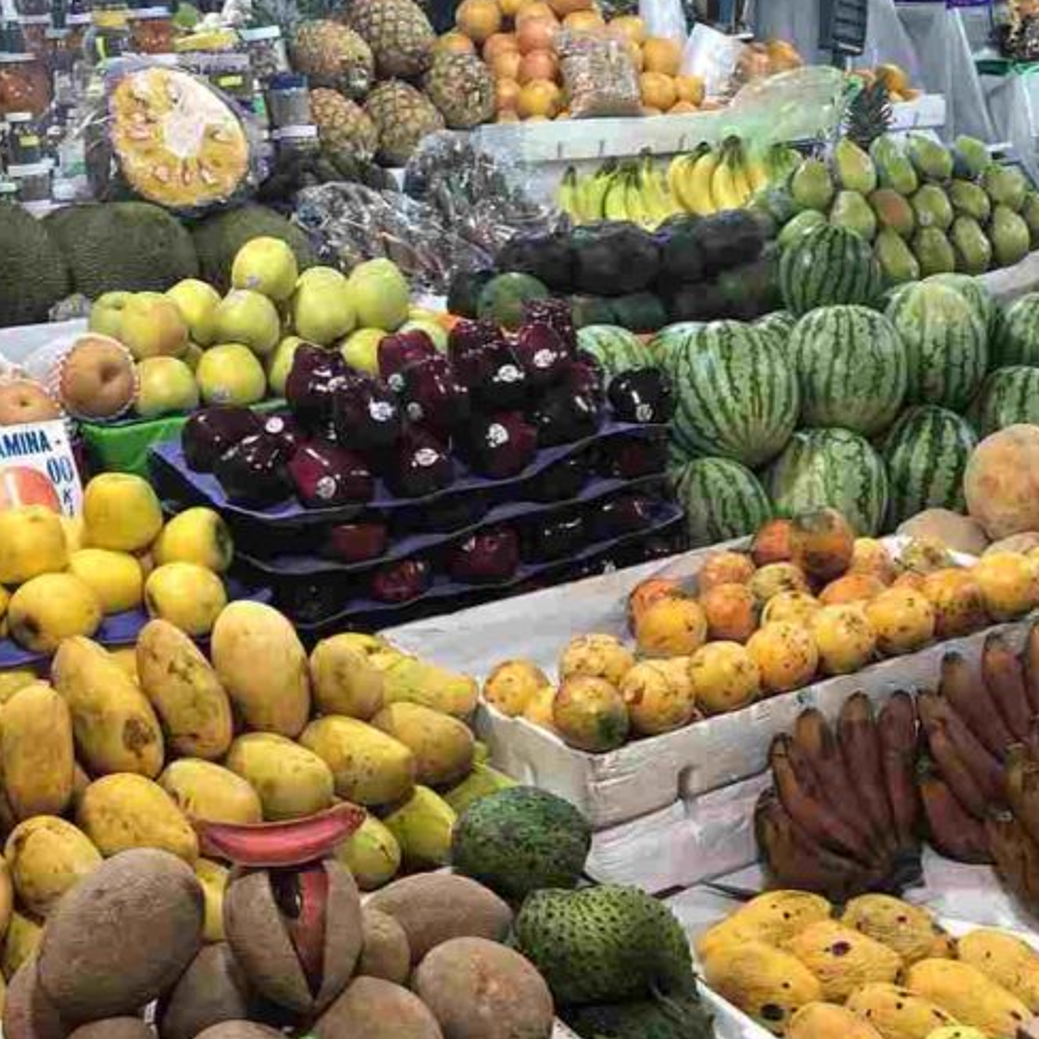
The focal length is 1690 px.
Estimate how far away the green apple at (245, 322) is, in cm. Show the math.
Edges: (214, 322), (282, 322)
Physical span ≈ 13.3 cm
Span in pixels = 282 − 214 = 68 px
Depth = focal length × physical span ÷ span in pixels = 1690 × 13.3 ÷ 68 = 330.5 cm
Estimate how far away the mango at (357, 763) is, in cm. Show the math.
Edges: (304, 732), (413, 792)
Physical span ≈ 16.3 cm
Span in pixels = √((413 − 304)² + (792 − 732)²) = 124 px
Depth = focal length × physical span ÷ span in pixels = 1690 × 16.3 ÷ 124 = 222.2 cm
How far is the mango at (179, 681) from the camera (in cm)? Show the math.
Edges: (152, 620), (215, 760)
Physical span ≈ 19.3 cm
Span in pixels = √((215 − 152)² + (760 − 620)²) = 154 px
Depth = focal length × physical span ÷ span in pixels = 1690 × 19.3 ÷ 154 = 211.8 cm
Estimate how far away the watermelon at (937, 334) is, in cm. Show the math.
Edges: (947, 274), (948, 409)
Physical span ≈ 29.1 cm
Span in pixels = √((948 − 947)² + (409 − 274)²) = 135 px
Depth = focal length × physical span ÷ span in pixels = 1690 × 29.1 ÷ 135 = 364.3 cm
